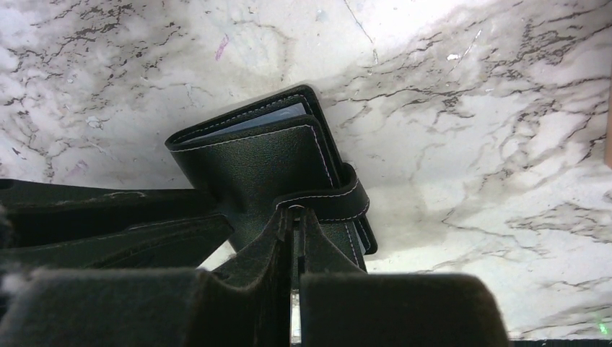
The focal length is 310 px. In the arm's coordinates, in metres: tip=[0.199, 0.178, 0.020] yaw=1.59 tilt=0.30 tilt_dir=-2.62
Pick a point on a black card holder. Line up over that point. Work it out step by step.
Black card holder: pixel (258, 155)
Spot straight below the gripper: (303, 191)
Error right in the image ≈ -0.015 m
Error up in the image ≈ 0.031 m
Image right, in the arm's axes = (cos(yaw), sin(yaw)) = (cos(1.59), sin(1.59)) = (-0.019, 1.000)
Image up, in the arm's axes = (-sin(yaw), cos(yaw)) = (-1.000, -0.019)
Move = error right × image right + error up × image up = -0.015 × (-0.019, 1.000) + 0.031 × (-1.000, -0.019) = (-0.031, -0.016) m
New position = tip + move = (0.199, 0.178) + (-0.031, -0.016) = (0.168, 0.162) m
Length of the move = √((-0.031)² + (-0.016)²) = 0.035 m
Lined up before moving (within 0.02 m)? 0.035 ≥ 0.02, so no
